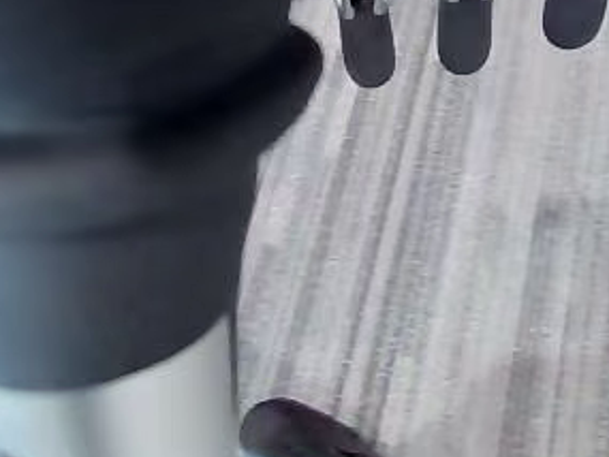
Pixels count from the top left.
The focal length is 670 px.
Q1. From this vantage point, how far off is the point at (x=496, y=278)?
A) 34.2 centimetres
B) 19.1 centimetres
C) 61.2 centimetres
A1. C) 61.2 centimetres

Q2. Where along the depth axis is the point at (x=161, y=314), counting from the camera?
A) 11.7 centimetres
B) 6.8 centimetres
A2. B) 6.8 centimetres

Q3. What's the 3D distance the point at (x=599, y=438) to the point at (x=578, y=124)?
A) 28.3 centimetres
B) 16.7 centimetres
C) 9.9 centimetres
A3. A) 28.3 centimetres

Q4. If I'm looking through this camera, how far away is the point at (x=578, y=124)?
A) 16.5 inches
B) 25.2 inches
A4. B) 25.2 inches

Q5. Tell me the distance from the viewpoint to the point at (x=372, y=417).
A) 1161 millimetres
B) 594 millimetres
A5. B) 594 millimetres

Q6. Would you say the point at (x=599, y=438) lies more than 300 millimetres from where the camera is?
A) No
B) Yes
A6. B) Yes

